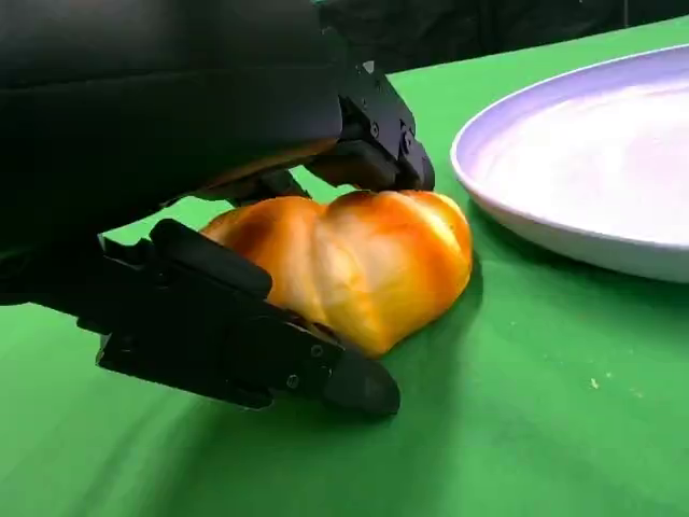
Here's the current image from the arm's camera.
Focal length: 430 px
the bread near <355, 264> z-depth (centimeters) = 12.6
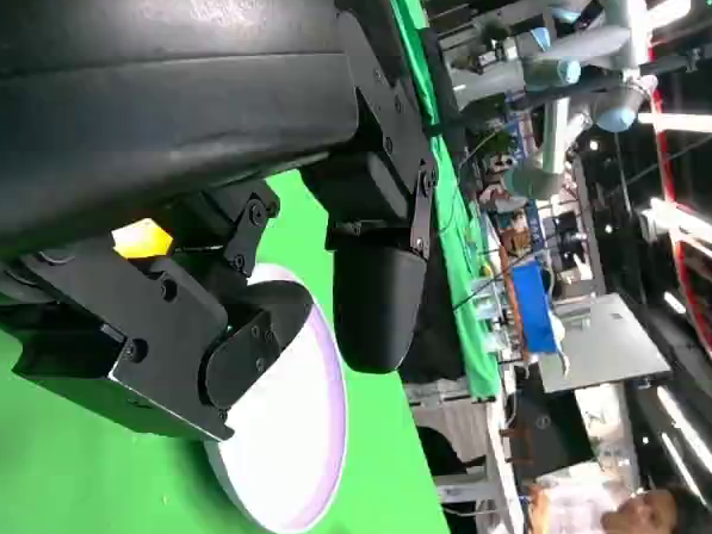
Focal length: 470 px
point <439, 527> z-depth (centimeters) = 73.1
